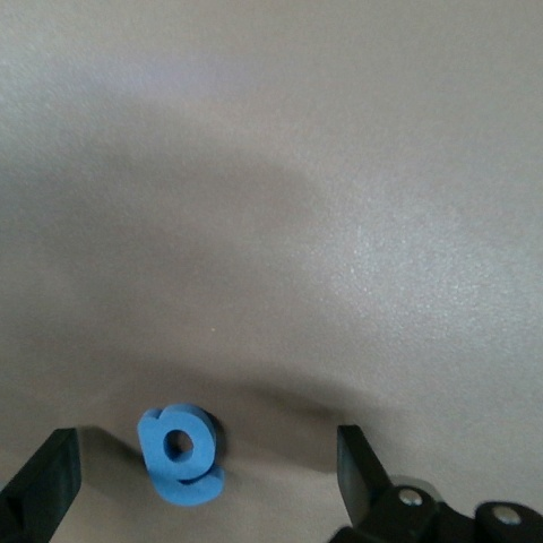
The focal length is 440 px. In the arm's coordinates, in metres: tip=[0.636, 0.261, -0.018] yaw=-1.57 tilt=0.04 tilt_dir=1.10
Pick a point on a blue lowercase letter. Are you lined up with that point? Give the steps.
Blue lowercase letter: at (178, 454)
Going straight down, the gripper lands at: (208, 432)
Gap right in the picture: about -0.009 m
Gap up in the picture: about 0.000 m
Picture right, in the arm's axes = (cos(yaw), sin(yaw)) = (cos(-1.57), sin(-1.57)) = (0.001, -1.000)
Picture up, in the arm's axes = (-sin(yaw), cos(yaw)) = (1.000, 0.001)
Move = gap right * picture right + gap up * picture up = -0.009 * (0.001, -1.000) + 0.000 * (1.000, 0.001) = (0.000, 0.009) m
New position = tip + move = (0.636, 0.261) + (0.000, 0.009) = (0.636, 0.270) m
Length of the move = sqrt(0.000^2 + 0.009^2) = 0.009 m
Lined up (within 0.02 m)? 0.009 < 0.02, so yes
